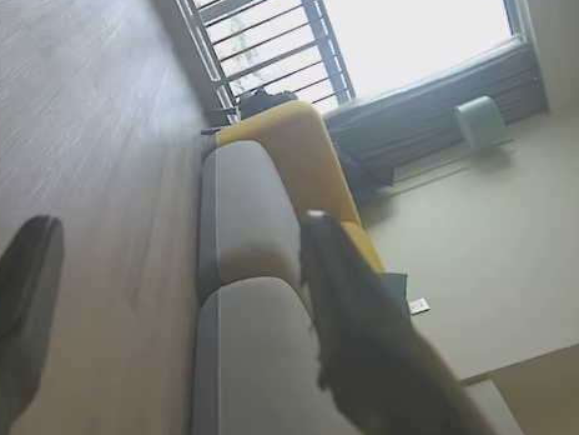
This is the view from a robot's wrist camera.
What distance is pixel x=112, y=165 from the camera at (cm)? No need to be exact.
168 centimetres

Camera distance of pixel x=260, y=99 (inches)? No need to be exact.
132 inches

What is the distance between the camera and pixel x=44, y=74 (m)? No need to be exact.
1.41 metres

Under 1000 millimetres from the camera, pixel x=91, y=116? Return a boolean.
false

